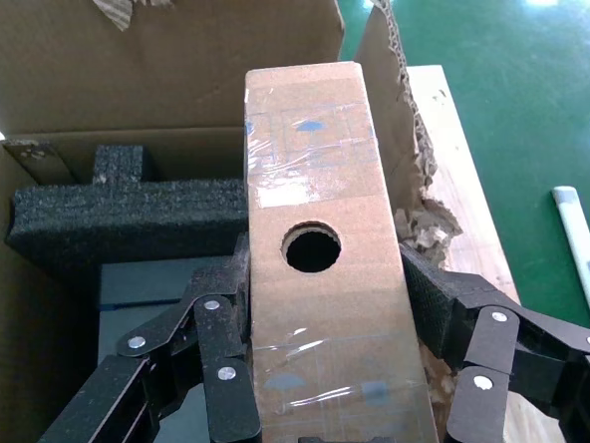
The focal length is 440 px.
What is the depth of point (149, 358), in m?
0.099
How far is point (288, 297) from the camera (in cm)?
13.6
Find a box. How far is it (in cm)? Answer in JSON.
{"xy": [339, 379], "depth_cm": 12.6}
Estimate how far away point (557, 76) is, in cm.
146.2
